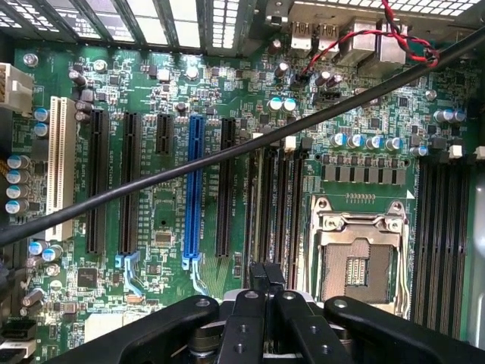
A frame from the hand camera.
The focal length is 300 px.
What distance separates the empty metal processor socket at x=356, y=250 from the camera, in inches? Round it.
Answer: 8 inches
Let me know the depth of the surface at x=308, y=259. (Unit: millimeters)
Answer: 206 millimeters
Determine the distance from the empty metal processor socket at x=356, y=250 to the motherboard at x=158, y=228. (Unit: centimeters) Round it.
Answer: 14 centimeters
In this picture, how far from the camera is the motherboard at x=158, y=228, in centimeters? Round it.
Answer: 20 centimeters
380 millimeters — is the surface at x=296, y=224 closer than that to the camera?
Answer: yes
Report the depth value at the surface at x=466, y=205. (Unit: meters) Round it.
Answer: 0.22 meters
